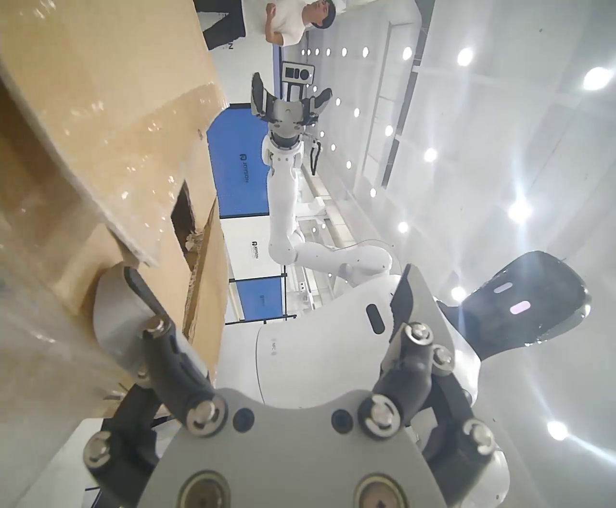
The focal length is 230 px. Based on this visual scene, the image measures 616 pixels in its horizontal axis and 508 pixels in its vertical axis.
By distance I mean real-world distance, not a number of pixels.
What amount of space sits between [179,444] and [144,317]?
4.6cm

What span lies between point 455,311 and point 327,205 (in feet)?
19.376

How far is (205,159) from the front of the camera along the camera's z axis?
0.300m

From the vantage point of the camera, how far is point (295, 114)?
1.362 feet

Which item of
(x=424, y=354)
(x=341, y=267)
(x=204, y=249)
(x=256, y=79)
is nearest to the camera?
(x=424, y=354)

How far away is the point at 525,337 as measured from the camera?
0.435m

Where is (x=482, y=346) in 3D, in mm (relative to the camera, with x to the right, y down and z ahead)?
(403, 189, 473)

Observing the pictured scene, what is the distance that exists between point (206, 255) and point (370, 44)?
646.9 centimetres

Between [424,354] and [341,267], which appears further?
[341,267]

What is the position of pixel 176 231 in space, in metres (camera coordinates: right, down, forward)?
(-0.134, -0.031, 0.261)

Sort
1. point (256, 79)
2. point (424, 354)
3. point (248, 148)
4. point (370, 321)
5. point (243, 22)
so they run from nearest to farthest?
1. point (424, 354)
2. point (256, 79)
3. point (370, 321)
4. point (243, 22)
5. point (248, 148)

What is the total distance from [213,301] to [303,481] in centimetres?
23.4

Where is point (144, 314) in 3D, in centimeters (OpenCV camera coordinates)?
(-5.4, 2.0, 8.1)

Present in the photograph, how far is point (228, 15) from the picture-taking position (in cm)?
181.3

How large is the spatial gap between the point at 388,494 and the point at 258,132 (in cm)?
310.4

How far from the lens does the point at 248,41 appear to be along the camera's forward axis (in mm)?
2116

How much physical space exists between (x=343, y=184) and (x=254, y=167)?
4.038m

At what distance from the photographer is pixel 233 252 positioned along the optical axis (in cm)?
391.1

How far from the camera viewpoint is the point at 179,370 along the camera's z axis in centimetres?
6.9

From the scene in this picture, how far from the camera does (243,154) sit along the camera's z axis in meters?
2.860

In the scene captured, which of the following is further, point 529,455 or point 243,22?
point 529,455

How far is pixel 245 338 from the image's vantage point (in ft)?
1.711

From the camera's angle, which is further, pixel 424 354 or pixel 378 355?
pixel 378 355
